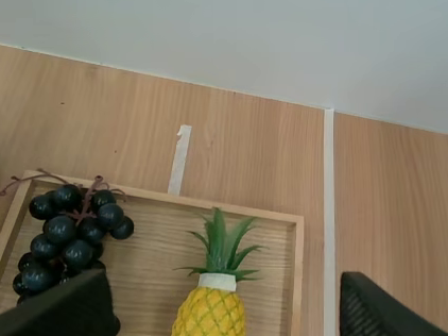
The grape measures 22mm across.
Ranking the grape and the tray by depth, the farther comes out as the tray.
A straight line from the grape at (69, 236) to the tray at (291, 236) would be 200mm long.
